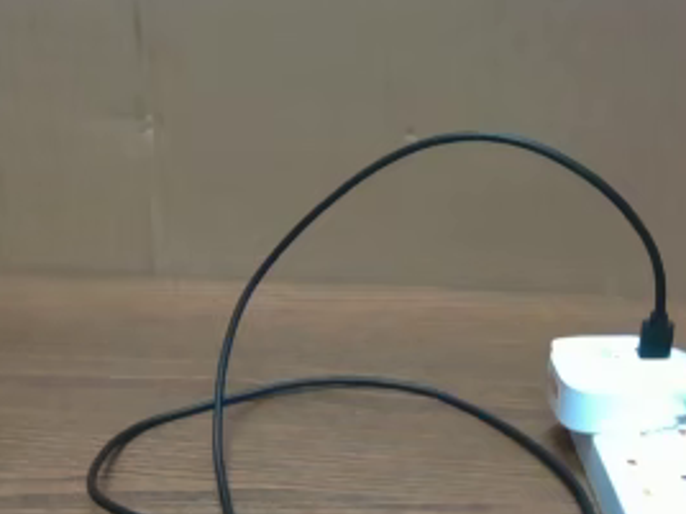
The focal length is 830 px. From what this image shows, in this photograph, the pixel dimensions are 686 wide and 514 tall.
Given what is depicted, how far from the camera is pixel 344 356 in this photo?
52.6 cm

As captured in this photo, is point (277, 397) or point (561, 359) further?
point (277, 397)

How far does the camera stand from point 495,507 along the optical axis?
39.2cm

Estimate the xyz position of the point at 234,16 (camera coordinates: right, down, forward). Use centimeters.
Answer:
(-7.6, -16.4, 57.5)

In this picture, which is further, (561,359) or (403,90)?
(403,90)

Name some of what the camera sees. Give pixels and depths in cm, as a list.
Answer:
- brown wall [482,24]: 56.7 cm

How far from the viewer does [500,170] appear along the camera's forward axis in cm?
59.9

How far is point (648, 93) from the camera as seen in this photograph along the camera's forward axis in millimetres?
575

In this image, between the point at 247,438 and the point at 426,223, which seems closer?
the point at 247,438

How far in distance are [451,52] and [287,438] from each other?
0.288 metres

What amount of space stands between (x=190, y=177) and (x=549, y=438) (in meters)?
0.320

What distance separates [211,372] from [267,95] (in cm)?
20.5

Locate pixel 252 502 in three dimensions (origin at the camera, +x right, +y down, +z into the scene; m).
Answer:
(-0.044, 0.118, 0.390)

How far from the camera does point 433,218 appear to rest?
24.19 inches

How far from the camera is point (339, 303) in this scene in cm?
59.9

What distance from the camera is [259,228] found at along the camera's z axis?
0.625m

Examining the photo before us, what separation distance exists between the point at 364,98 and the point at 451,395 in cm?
22.1

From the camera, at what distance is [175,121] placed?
0.601 meters
